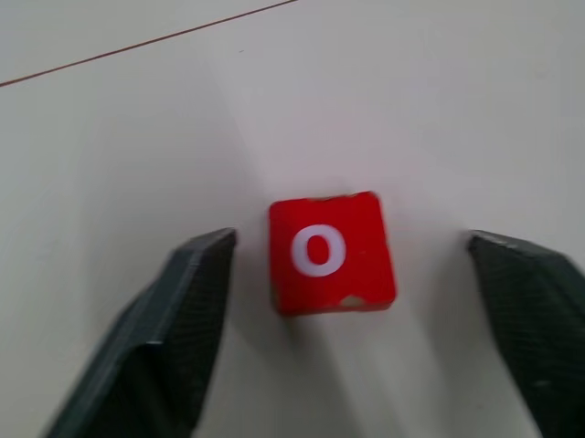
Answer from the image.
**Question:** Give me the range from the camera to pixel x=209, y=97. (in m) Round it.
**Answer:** ~0.12 metres

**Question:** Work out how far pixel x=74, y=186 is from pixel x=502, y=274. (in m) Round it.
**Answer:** ~0.12 metres

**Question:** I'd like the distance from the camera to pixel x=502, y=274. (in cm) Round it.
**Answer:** ~8 centimetres

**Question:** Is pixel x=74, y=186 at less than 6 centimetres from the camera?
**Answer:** no

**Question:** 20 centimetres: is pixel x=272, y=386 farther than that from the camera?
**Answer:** no

